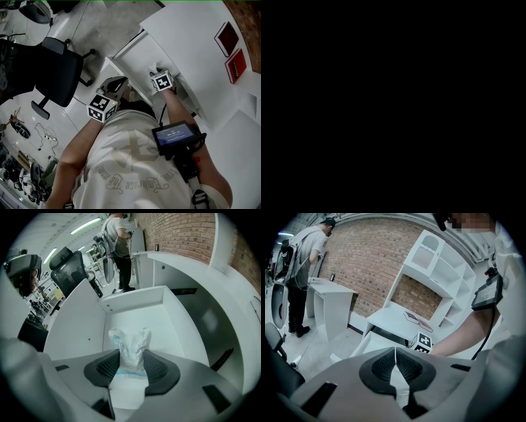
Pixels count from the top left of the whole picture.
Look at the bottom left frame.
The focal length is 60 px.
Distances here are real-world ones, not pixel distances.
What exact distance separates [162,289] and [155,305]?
7.9cm

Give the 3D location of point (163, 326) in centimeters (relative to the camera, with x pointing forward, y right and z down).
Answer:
(21.9, 12.4, 3.1)

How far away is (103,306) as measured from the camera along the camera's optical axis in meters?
0.265

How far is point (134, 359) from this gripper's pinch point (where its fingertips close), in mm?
25

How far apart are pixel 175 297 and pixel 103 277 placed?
3271 mm

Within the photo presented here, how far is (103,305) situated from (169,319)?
0.935 feet

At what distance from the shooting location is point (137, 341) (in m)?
0.106

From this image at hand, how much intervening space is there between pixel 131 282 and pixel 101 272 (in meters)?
2.213

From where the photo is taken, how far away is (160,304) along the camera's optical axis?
0.892 feet

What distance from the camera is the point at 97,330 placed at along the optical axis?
21.5 cm

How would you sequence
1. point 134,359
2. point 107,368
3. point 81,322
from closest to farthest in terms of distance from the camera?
point 107,368 < point 134,359 < point 81,322

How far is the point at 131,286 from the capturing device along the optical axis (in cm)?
151.9

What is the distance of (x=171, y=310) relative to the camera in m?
0.213

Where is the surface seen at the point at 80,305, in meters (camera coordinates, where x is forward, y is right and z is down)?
(0.151, -0.149, -0.038)

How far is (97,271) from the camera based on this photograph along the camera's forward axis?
7.966 feet

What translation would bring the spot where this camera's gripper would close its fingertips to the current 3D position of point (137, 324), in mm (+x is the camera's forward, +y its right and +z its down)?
(138, 31, -31)

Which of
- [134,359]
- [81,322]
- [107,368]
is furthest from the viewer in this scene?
[81,322]

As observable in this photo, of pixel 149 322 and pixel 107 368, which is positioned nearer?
pixel 107 368

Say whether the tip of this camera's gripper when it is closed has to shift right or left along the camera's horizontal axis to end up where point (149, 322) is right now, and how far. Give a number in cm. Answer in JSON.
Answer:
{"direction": "right", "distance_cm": 8.1}

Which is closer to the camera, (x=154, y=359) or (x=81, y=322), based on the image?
(x=154, y=359)

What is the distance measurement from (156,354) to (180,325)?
0.157m

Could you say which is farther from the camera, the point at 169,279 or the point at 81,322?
the point at 169,279

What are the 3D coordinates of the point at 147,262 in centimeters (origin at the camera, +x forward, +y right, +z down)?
(53.8, 18.2, -63.5)

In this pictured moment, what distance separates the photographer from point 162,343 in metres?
0.190

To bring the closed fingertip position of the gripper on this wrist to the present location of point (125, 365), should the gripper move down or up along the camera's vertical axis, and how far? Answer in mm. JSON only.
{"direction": "down", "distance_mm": 32}

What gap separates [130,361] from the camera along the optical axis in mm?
96

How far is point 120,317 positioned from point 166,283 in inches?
10.00
